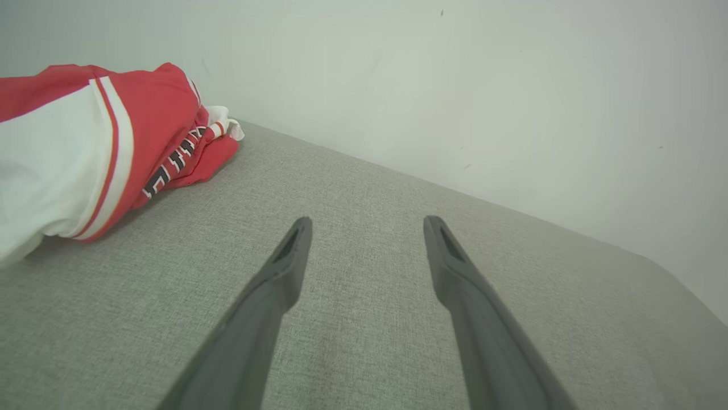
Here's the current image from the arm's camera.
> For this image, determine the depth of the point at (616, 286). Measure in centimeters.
38 cm.
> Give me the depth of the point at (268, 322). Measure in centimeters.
7 cm.
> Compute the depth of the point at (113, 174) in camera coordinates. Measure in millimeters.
188 mm.
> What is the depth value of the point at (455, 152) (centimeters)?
62 cm.
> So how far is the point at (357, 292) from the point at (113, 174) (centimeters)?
20 cm.
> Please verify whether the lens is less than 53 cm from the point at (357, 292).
Yes.
